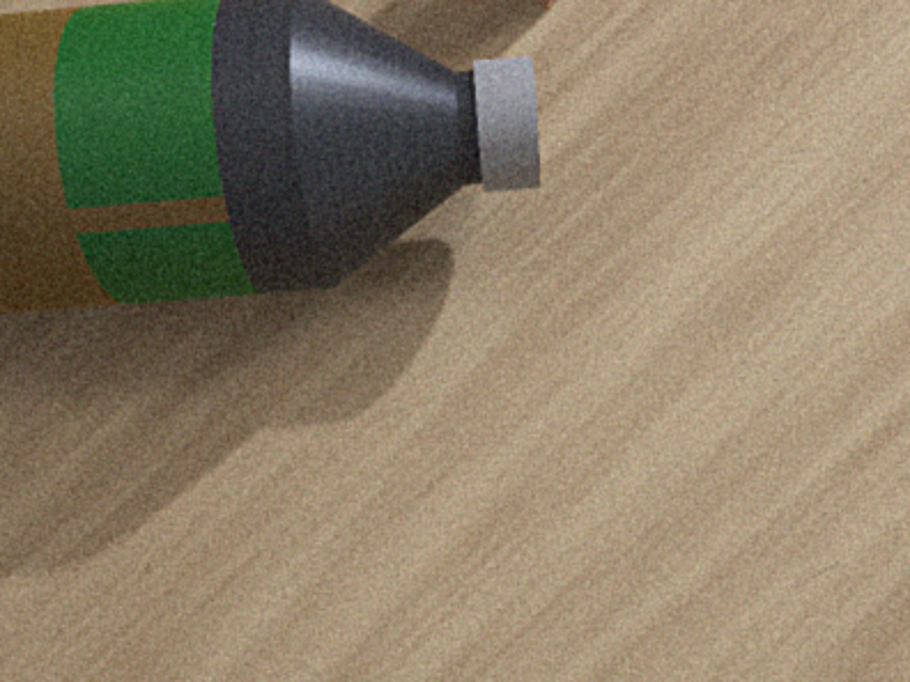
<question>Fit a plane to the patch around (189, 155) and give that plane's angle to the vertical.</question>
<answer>approximately 66°</answer>
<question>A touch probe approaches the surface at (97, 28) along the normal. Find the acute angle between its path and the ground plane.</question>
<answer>approximately 60°</answer>
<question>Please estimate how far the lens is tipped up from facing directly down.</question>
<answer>approximately 13°</answer>
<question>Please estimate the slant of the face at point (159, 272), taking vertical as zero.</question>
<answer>approximately 19°</answer>
